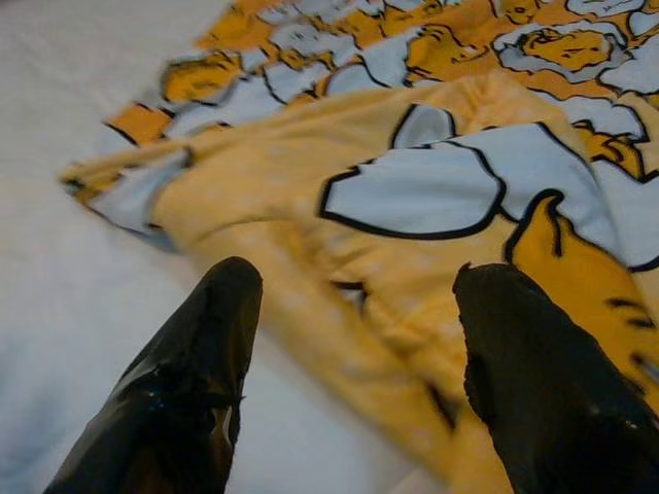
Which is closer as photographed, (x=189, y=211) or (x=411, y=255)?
(x=411, y=255)

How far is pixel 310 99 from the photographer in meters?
0.438

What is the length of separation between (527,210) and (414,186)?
7.0cm

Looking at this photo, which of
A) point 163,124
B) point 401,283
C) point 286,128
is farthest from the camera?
point 163,124

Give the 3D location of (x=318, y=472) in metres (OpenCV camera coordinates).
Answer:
(-0.003, 0.121, 0.224)

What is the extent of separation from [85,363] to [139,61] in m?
0.558

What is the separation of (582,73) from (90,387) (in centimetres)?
55.6

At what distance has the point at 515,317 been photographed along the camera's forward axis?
0.076 m

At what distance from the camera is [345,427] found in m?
0.231

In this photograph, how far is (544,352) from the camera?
67 mm

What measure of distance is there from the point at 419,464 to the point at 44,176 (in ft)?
1.473

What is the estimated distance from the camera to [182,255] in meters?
0.329

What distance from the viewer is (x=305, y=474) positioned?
225 millimetres

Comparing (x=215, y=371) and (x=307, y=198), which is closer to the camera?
(x=215, y=371)

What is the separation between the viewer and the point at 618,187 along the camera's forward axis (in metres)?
0.318

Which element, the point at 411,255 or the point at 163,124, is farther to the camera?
the point at 163,124

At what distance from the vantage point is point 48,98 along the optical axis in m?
0.597

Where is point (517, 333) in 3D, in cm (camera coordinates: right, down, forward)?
(3.4, 1.5, 7.4)

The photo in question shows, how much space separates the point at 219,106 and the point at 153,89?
0.126m

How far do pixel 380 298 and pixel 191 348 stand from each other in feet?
0.516

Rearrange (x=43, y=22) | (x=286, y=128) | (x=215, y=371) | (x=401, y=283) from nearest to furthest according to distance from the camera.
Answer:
(x=215, y=371) < (x=401, y=283) < (x=286, y=128) < (x=43, y=22)

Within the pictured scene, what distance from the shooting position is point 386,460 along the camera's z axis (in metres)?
0.222

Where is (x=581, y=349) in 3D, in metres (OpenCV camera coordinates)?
(0.041, 0.016, 0.066)
